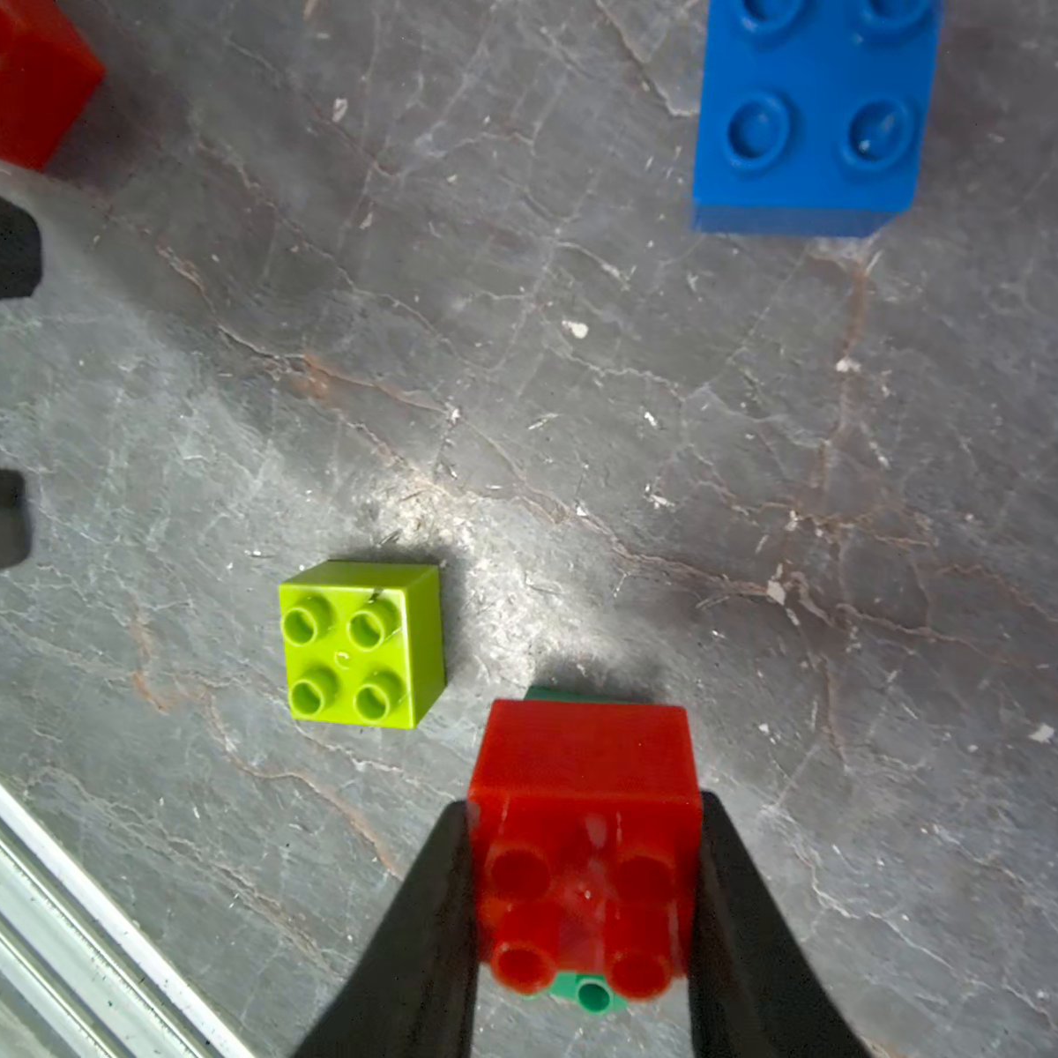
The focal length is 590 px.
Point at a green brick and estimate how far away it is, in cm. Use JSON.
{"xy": [362, 611], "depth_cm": 12.9}
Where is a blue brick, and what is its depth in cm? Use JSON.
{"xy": [821, 71], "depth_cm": 8.2}
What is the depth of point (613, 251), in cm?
12.9
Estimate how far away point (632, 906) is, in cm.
8.2
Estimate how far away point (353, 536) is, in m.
0.15
